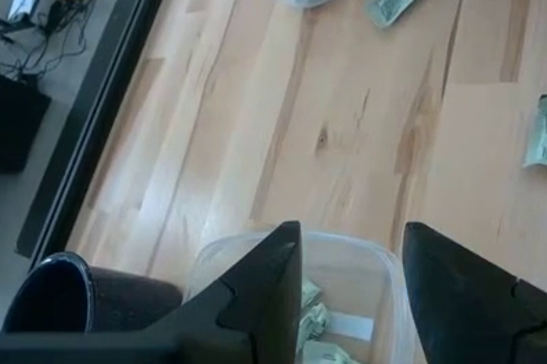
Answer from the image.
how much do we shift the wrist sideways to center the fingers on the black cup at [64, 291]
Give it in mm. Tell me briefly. Looks like 187 millimeters left.
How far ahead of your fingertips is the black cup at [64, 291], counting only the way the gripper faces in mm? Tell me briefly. 168 millimeters from the fingertips.
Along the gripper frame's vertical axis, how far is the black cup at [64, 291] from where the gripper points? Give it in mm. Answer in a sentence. The gripper should go 137 millimeters down.
